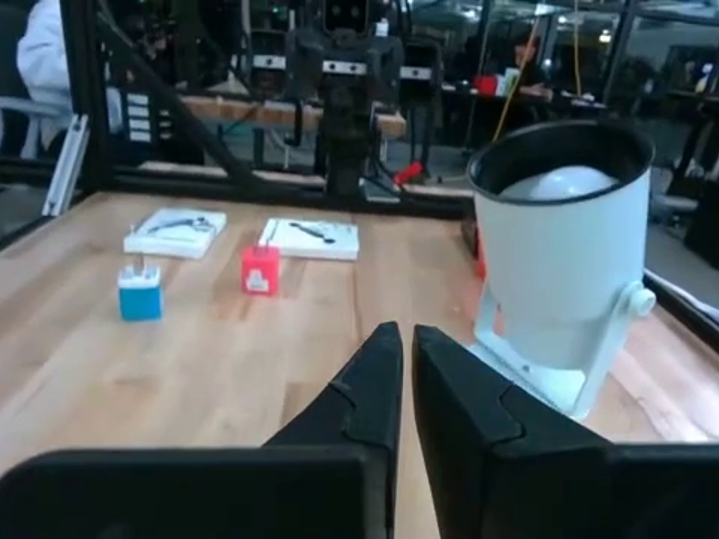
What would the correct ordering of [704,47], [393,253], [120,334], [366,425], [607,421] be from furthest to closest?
[704,47], [393,253], [120,334], [607,421], [366,425]

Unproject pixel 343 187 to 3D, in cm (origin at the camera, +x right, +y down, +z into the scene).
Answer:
(-2.3, -12.3, 73.8)

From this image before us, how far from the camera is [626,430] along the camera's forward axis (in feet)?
1.16

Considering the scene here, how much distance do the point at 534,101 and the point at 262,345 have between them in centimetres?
354.8

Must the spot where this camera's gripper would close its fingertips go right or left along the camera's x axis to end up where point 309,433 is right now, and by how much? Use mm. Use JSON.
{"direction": "left", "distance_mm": 19}

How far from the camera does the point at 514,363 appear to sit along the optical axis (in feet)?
1.27

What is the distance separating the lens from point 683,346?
46.8 cm

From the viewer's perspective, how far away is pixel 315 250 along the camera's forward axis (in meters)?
0.57

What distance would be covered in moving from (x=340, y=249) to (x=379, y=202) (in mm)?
192

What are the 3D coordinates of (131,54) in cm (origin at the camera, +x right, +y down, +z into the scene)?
(-32.0, -30.1, 68.4)

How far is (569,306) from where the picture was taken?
0.30 m

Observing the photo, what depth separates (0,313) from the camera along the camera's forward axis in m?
0.41

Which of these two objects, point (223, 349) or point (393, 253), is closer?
point (223, 349)

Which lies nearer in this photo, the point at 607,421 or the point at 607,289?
the point at 607,289

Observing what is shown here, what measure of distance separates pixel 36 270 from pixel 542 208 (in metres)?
0.48

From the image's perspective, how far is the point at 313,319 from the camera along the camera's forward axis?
17.86 inches

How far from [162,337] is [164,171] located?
1.490ft

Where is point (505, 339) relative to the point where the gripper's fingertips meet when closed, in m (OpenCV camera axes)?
(0.111, 0.041, 0.301)

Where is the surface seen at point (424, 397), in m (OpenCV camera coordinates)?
(0.012, 0.024, 0.090)

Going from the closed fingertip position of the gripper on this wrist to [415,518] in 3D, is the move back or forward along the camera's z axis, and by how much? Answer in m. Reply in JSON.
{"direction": "forward", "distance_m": 0.163}

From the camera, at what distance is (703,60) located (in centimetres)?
339.0

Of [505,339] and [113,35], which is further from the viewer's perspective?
[113,35]

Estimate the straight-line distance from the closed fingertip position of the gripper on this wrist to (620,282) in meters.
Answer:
0.24

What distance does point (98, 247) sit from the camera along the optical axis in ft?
1.80

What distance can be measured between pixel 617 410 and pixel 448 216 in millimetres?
434

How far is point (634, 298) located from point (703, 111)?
156.13 inches

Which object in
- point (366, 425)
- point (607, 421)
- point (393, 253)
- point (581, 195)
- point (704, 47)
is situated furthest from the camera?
point (704, 47)
